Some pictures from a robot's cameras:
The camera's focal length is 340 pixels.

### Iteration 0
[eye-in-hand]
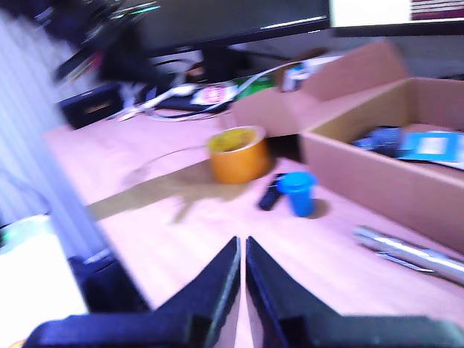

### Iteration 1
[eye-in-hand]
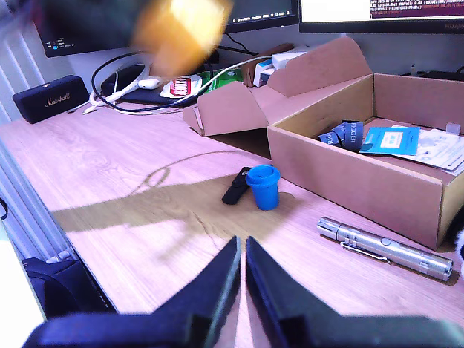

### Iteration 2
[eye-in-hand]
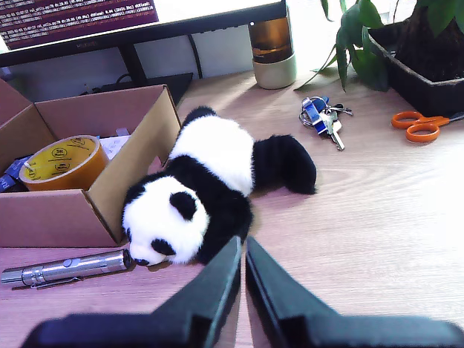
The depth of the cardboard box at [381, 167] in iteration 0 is 30.7 cm.
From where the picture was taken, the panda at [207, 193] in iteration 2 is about 27.9 cm away.
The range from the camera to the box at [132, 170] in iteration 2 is 33.6 cm.
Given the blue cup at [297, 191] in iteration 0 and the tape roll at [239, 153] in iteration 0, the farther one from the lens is the tape roll.
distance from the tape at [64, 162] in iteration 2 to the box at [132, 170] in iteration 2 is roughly 12.1 cm
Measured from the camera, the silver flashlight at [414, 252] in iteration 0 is 27.4 cm away.
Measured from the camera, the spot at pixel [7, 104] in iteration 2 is 48.6 cm away.
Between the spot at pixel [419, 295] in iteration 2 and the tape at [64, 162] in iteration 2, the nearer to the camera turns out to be the spot at pixel [419, 295] in iteration 2.
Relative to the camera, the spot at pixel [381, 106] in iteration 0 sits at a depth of 45.0 cm.
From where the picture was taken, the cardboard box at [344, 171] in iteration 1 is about 32.3 cm away.
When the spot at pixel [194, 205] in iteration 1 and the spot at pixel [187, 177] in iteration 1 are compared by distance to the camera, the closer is the spot at pixel [194, 205] in iteration 1.
